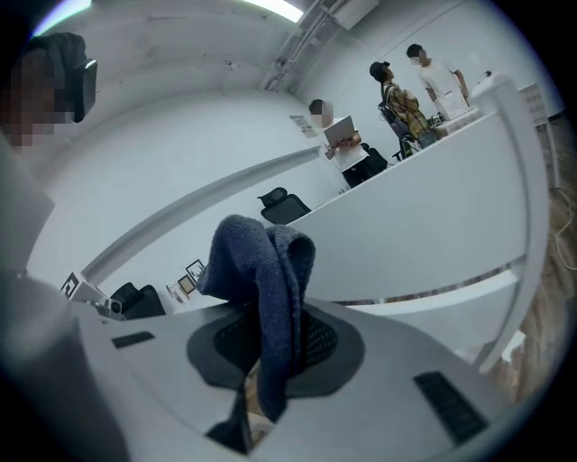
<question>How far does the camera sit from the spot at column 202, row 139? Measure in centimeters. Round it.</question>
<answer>Depth: 120 centimeters.</answer>
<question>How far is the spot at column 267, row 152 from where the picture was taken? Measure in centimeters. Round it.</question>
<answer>Approximately 157 centimeters.</answer>
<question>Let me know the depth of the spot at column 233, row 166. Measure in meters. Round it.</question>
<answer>Somewhere near 1.32 meters.</answer>
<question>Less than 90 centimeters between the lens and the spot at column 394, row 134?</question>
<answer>No.</answer>
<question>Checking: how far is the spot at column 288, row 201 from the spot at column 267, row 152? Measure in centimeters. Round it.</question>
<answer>Roughly 75 centimeters.</answer>
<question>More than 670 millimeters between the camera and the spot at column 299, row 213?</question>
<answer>Yes.</answer>
